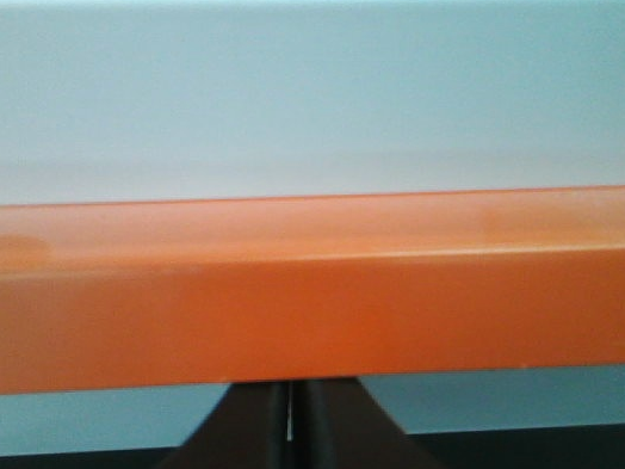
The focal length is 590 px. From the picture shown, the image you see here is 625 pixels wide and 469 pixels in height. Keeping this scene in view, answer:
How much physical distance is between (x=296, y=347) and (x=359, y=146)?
4.0 centimetres

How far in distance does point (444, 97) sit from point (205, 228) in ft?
0.158

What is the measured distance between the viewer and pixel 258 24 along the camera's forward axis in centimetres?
9.6

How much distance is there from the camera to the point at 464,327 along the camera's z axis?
9.4 cm

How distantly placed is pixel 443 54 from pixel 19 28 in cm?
7.0

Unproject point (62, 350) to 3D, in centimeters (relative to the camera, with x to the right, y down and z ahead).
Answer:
(-3.8, 1.8, 8.9)

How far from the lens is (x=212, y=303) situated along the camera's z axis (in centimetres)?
8.9

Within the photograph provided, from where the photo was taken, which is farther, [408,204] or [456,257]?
[408,204]

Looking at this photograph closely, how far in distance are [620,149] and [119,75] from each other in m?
0.094

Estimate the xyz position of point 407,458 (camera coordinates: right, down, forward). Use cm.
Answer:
(1.1, 2.7, 7.2)

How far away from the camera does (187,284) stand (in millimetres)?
88

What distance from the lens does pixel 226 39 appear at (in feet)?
0.318

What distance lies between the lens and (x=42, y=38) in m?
0.094

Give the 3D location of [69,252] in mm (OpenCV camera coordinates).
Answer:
(-38, 3, 90)

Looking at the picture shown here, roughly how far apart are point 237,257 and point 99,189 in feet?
0.121

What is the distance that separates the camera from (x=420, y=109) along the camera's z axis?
4.19 inches

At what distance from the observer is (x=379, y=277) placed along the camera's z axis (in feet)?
0.296

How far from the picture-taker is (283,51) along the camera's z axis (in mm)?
99
